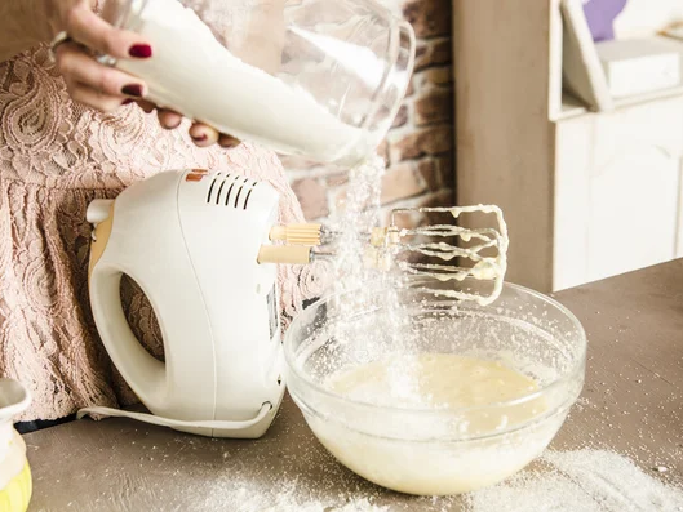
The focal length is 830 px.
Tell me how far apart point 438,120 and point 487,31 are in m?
0.24

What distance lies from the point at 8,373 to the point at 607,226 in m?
1.33

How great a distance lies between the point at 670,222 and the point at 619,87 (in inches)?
15.3

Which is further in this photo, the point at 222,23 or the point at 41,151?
the point at 41,151

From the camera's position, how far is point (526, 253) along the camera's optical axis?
6.14ft

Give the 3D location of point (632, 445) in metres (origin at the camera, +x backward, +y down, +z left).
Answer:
(-0.90, 0.21, -0.32)

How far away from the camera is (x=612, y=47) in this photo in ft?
6.02

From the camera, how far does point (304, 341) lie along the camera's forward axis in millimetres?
973

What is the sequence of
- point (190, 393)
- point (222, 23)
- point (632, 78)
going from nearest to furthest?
point (222, 23) < point (190, 393) < point (632, 78)

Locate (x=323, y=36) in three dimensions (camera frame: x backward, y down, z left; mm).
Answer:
(-732, -195, 16)

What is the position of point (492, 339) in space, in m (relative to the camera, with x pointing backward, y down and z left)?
(-1.03, 0.11, -0.19)

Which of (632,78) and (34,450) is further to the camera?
(632,78)

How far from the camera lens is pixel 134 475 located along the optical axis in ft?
3.03

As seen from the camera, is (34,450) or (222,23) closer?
(222,23)

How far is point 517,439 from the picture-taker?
2.63 ft

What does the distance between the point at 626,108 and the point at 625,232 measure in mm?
295

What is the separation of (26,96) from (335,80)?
18.0 inches

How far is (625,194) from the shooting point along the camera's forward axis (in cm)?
185

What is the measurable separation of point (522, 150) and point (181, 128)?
93 centimetres

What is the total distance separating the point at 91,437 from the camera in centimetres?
100

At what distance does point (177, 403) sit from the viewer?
976 mm

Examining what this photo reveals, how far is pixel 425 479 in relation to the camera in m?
0.81

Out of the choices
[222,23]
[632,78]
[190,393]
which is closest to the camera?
[222,23]
